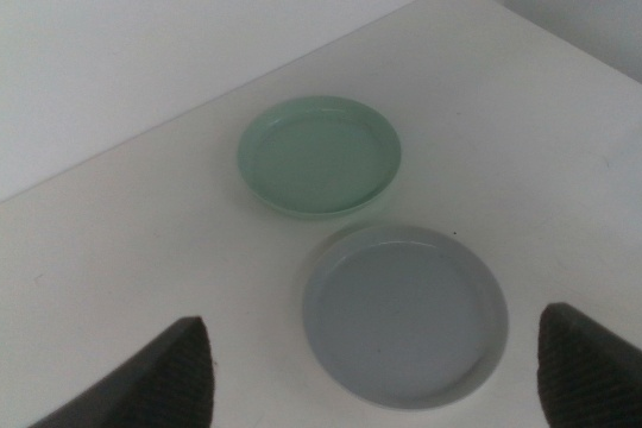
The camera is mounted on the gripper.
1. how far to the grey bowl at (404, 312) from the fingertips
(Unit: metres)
0.407 m
